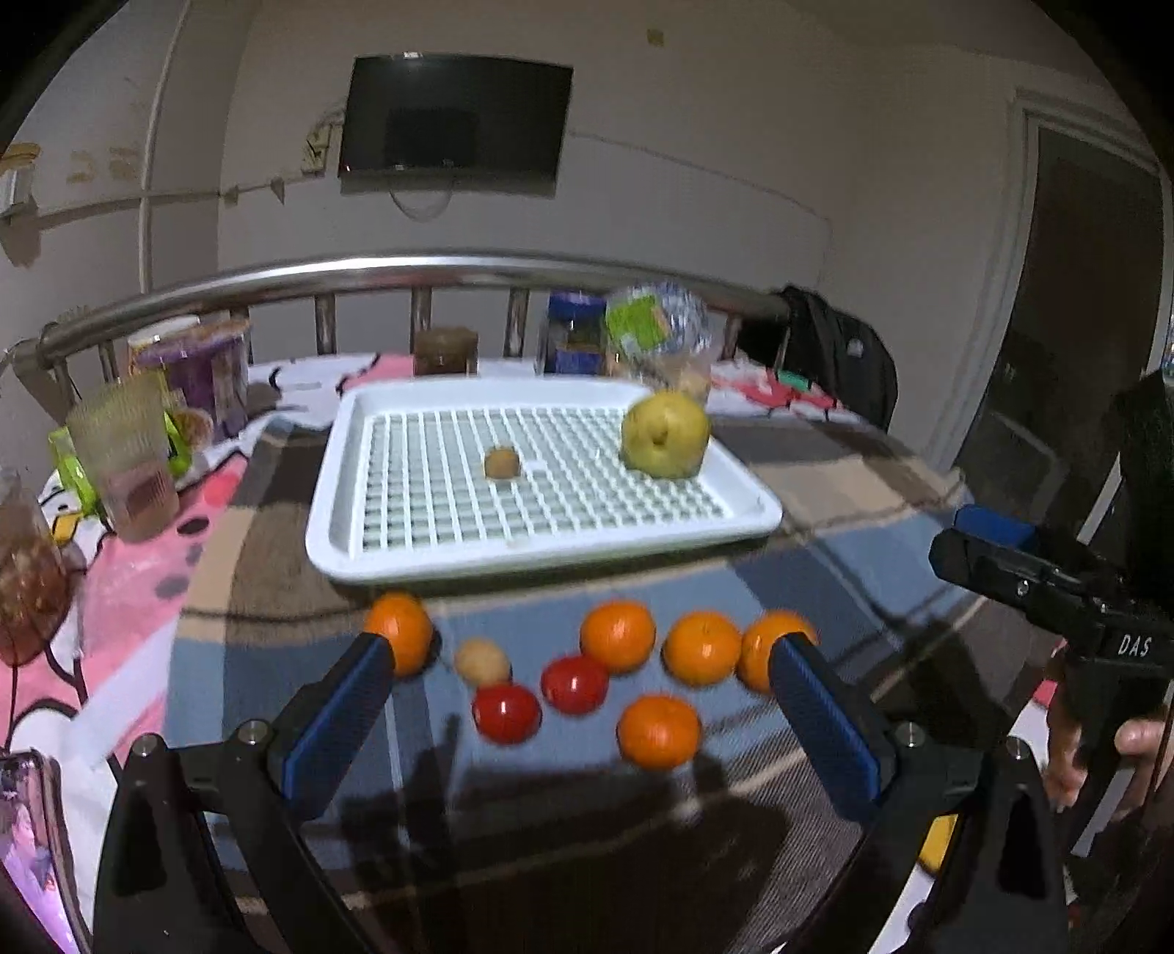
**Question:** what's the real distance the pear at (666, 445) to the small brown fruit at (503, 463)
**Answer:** From the pear to the small brown fruit it is 4.8 inches.

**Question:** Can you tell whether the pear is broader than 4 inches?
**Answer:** No

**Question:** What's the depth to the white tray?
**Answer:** The camera is separated from the white tray by 9.4 inches.

